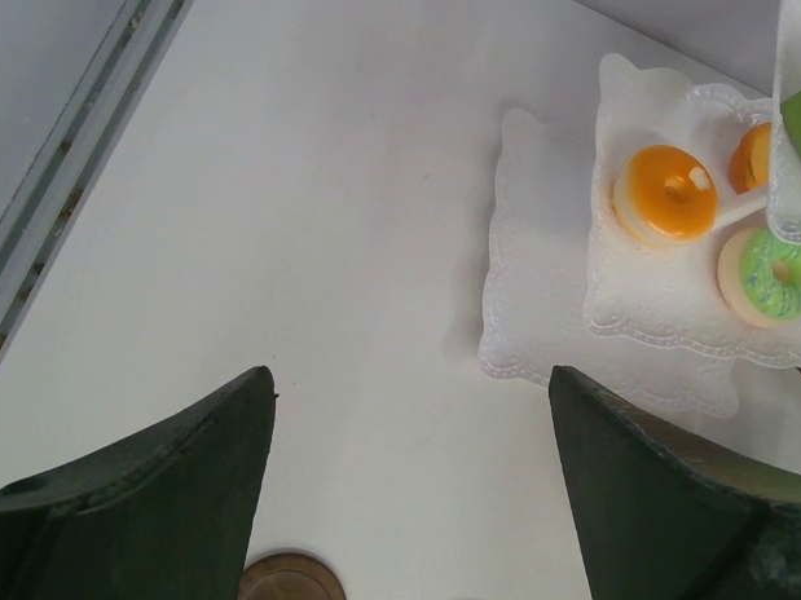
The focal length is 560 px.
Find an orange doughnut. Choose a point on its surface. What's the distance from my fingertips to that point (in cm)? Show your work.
Where the fingertips would meet: at (412, 378), depth ~ 14.9 cm
Orange doughnut: at (664, 188), depth ~ 34.7 cm
Forward = object depth - fingertip depth = 34.7 - 14.9 = 19.8 cm
Right of the fingertips ~ 15.6 cm
Down from the fingertips ~ -9.6 cm
Straight-line distance = sqrt(forward**2 + right**2 + down**2) = sqrt(19.8**2 + 15.6**2 + (-9.6)**2) = 27.0 cm
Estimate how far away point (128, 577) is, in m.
0.074
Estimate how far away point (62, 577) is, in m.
0.061
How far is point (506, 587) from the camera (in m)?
0.431
